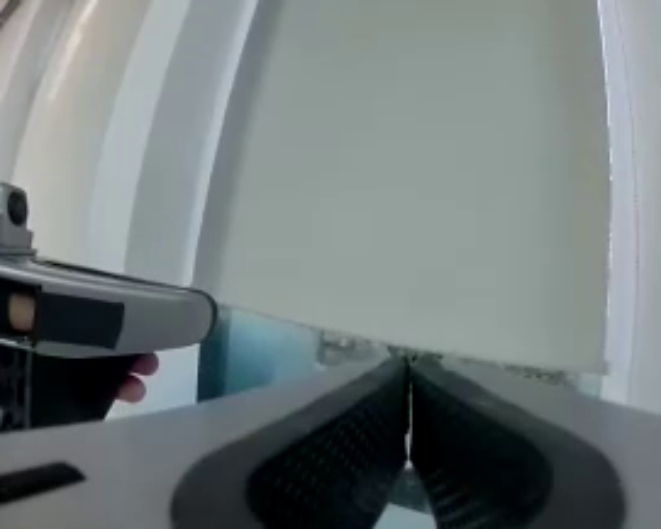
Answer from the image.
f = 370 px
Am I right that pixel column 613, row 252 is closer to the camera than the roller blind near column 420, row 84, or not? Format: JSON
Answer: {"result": true}
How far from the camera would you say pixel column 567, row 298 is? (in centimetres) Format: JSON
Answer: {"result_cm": 41.8}
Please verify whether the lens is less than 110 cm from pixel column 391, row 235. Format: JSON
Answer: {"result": true}
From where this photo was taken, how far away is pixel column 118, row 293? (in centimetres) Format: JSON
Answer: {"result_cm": 14.6}
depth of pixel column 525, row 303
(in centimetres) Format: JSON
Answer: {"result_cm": 44.8}
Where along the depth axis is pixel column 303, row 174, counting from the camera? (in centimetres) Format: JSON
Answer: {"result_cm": 65.0}
